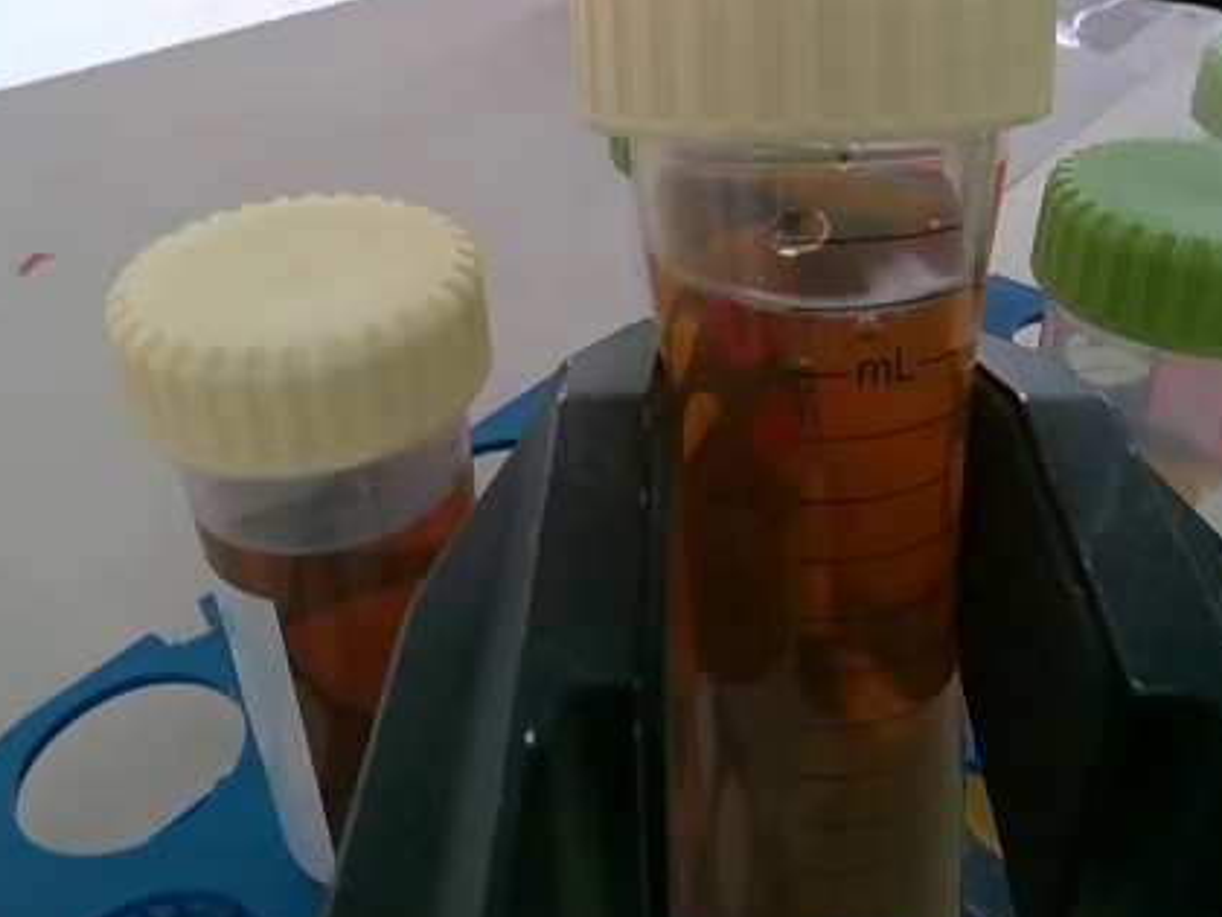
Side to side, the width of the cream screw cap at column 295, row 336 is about 3.7 cm.
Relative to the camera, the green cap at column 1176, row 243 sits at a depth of 13.2 cm.
